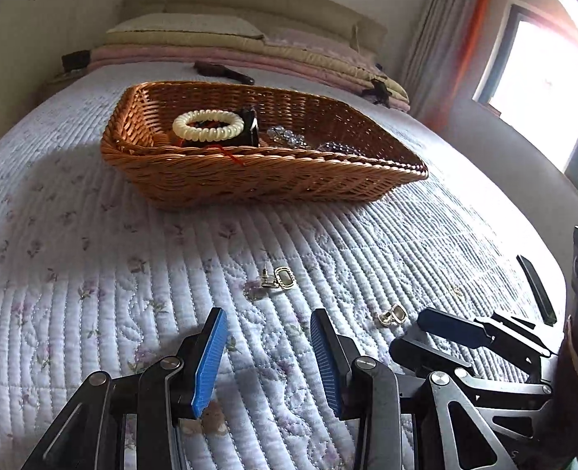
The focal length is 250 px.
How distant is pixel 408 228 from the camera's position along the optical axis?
0.258 metres

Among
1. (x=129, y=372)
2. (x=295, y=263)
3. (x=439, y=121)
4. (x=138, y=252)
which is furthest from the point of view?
(x=439, y=121)

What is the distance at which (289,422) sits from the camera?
9.6 cm

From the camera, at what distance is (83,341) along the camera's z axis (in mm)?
87

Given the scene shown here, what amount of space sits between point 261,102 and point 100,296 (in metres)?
0.269

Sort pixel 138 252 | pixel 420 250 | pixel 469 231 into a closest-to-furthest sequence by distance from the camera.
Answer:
pixel 138 252
pixel 420 250
pixel 469 231

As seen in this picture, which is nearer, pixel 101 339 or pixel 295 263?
pixel 101 339

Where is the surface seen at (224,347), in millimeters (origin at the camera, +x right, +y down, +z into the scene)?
(-31, 56, 115)

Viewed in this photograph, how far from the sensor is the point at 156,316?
4.47 inches

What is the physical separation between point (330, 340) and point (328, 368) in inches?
0.50

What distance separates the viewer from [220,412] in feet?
0.296

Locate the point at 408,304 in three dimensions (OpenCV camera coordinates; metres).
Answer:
(0.093, 0.052, 0.177)

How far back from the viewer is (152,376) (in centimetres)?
6.2

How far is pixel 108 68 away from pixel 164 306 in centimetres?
97.7

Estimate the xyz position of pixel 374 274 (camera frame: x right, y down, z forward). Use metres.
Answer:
(0.066, 0.030, 0.186)

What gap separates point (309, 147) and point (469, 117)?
2005 millimetres

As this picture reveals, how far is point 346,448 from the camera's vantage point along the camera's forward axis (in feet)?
0.297

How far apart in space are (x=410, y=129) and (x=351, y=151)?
79.3cm

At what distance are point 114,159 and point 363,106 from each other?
0.980 m

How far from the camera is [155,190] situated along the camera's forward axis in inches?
5.77

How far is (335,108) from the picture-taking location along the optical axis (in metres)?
0.324

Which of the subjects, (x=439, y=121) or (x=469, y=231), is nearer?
(x=469, y=231)

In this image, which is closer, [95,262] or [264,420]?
[264,420]
